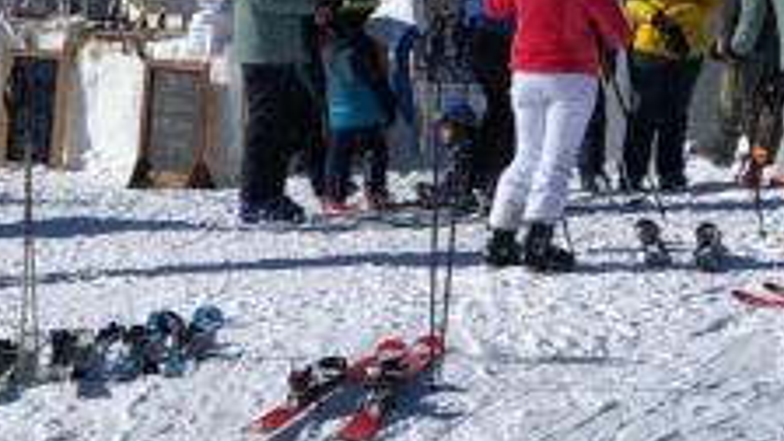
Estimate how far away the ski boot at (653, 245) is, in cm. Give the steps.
Edge pixels: (643, 215), (660, 268)
Real size ≈ 21.6 cm
Size in the image = √((660 − 643)² + (268 − 215)²) = 56 px
Focal length ≈ 2210 px
Distance from the camera = focal length × real size / size in the image = 2210 × 21.6 / 56 = 852.4 cm
